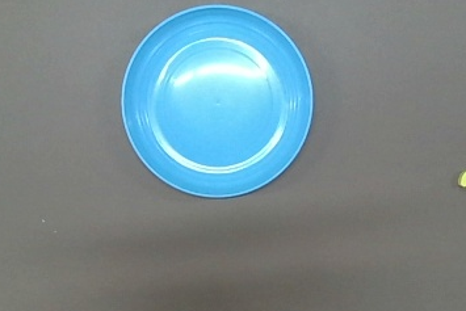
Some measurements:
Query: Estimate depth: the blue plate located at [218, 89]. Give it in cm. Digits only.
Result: 54.0
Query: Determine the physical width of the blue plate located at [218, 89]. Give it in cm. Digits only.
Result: 19.5
